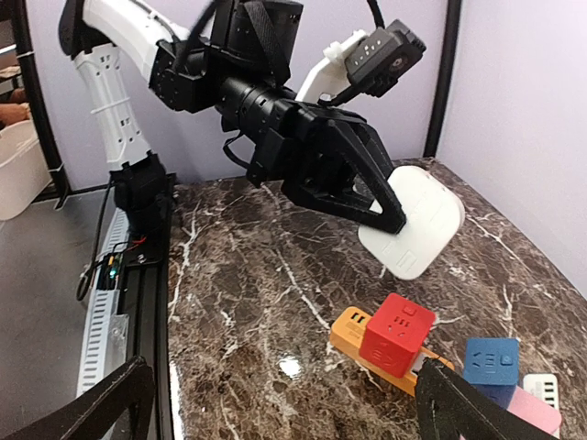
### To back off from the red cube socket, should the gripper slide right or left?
left

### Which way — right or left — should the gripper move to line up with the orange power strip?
right

